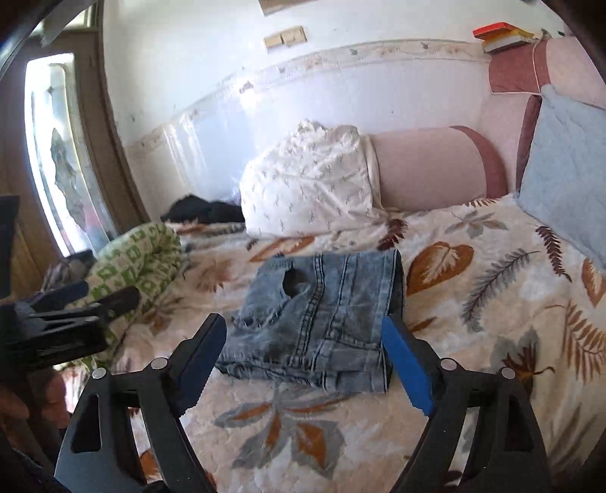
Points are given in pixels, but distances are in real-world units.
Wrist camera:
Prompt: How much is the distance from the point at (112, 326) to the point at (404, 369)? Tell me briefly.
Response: ~499 millimeters

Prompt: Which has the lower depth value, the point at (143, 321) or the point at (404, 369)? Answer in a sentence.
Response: The point at (404, 369) is nearer.

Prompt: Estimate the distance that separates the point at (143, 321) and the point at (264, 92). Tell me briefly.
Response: Around 887 millimeters.

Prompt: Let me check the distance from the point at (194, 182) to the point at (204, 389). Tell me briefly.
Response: Approximately 1034 millimeters.

